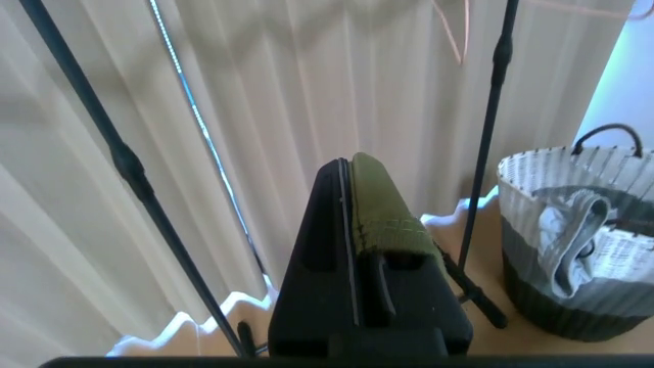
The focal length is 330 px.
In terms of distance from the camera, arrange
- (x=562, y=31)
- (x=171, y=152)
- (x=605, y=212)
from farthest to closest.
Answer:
(x=562, y=31)
(x=171, y=152)
(x=605, y=212)

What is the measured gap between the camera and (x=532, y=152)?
937 mm

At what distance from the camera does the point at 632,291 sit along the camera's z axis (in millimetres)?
776

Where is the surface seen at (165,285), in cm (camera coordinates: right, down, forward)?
(-48.7, 32.5, 103.9)

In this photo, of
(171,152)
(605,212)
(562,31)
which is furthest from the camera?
(562,31)

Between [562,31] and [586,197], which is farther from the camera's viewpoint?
[562,31]

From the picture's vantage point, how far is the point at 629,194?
926mm

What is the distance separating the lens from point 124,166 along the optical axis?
47.4 cm

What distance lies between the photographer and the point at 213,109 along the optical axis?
72.9 centimetres

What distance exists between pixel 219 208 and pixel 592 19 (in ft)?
4.174

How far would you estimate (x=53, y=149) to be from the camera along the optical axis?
0.703m

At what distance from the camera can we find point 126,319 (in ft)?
3.475

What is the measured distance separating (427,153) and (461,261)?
1.217ft

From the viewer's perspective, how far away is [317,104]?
2.901 feet

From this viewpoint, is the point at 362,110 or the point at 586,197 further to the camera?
the point at 362,110

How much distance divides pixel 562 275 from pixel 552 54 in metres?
0.725

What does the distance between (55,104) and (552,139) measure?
5.210 ft

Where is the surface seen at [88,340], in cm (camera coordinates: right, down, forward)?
(-74.2, 51.0, 105.9)

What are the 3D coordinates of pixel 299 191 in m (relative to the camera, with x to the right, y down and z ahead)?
(-0.062, 0.028, 0.985)

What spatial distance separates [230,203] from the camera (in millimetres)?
910

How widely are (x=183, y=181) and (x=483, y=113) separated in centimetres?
93.7

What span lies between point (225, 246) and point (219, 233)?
2.38 inches
